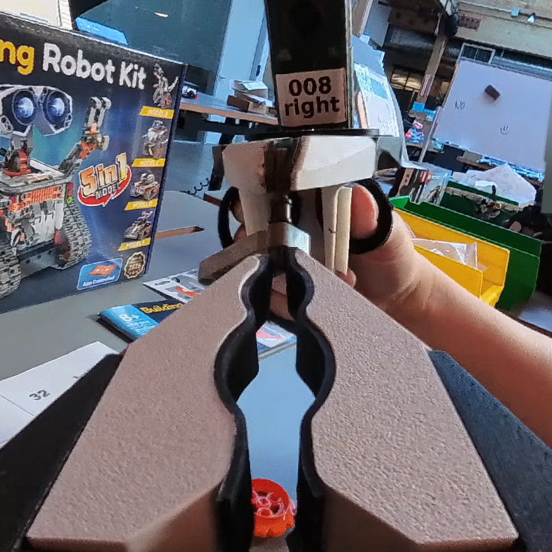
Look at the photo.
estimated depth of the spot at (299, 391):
43 centimeters
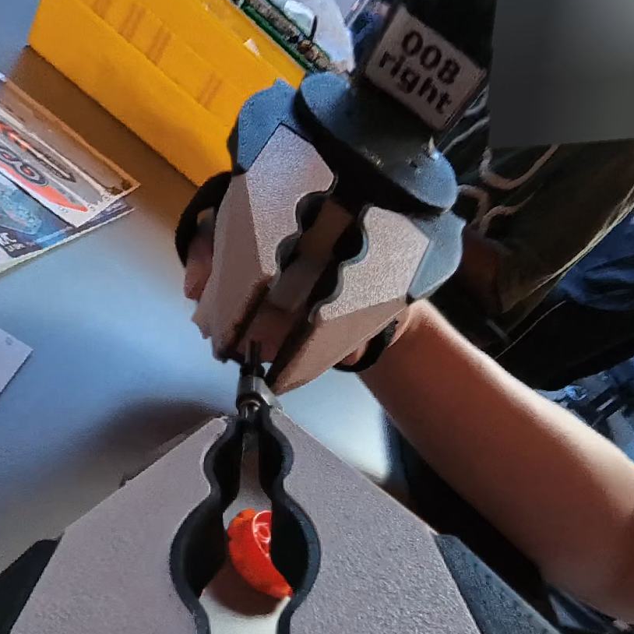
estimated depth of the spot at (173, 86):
53 centimeters
